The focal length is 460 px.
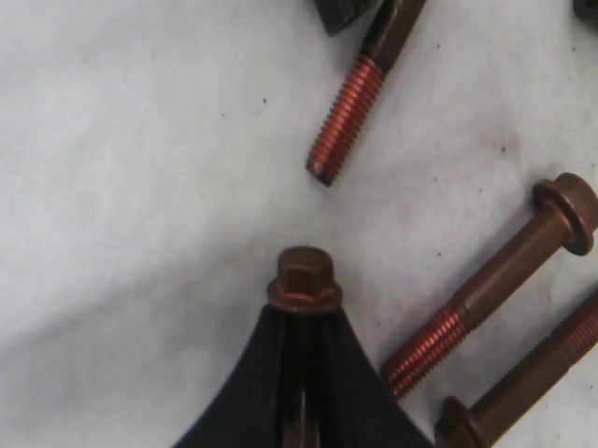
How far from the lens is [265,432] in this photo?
0.073m

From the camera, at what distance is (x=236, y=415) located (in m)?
0.077

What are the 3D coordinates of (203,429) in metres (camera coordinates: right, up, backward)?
(-0.015, -0.036, -0.074)

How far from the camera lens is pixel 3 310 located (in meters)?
0.115

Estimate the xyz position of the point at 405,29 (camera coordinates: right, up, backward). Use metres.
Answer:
(0.025, 0.041, -0.108)

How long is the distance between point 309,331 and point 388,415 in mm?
29

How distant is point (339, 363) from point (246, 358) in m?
0.019

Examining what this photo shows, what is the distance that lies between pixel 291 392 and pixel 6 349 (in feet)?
0.241

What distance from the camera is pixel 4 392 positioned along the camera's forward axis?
0.392ft

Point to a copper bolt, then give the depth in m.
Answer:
[304,278], 0.103 m

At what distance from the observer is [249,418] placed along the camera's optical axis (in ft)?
0.249

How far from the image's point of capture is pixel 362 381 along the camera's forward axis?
86 mm

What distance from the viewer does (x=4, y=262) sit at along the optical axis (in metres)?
0.112

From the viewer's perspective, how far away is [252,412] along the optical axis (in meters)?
0.078
